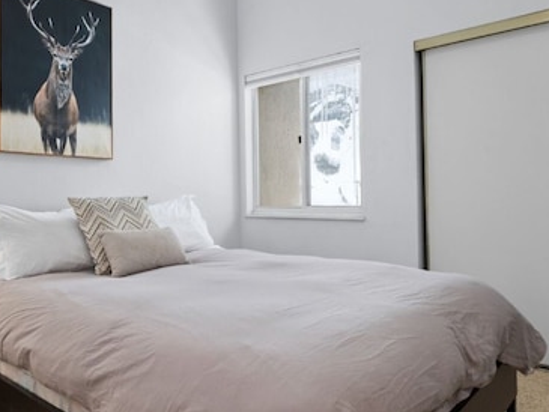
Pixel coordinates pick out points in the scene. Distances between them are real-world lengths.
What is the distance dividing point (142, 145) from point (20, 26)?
1.10 m

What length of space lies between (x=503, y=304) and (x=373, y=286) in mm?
511

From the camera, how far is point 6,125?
8.39 feet

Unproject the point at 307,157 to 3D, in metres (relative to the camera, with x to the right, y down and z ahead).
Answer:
(0.25, -0.39, 4.05)

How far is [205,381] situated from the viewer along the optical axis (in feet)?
3.58

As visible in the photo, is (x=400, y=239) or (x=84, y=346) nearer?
(x=84, y=346)

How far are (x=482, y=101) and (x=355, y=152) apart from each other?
906 millimetres

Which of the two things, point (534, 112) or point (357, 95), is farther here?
point (357, 95)

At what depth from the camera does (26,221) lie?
7.41 ft

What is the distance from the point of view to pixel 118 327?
4.58 ft

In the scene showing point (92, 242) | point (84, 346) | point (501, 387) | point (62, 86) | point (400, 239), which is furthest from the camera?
point (400, 239)

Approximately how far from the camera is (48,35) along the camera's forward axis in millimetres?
2766

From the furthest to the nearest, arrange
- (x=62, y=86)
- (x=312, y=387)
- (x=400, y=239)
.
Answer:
(x=400, y=239), (x=62, y=86), (x=312, y=387)

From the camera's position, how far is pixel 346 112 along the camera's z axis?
3.82 metres

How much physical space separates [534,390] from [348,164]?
5.99 ft

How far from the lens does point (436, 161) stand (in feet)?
11.0

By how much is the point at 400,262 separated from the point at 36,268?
7.63ft

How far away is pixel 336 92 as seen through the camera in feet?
12.7

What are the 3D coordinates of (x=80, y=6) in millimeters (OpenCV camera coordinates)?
(-1214, -1249, 2948)

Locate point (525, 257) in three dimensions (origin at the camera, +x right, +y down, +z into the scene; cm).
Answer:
(142, 30, 309)

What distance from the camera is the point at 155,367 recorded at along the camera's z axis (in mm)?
1186

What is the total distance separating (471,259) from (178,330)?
243 cm
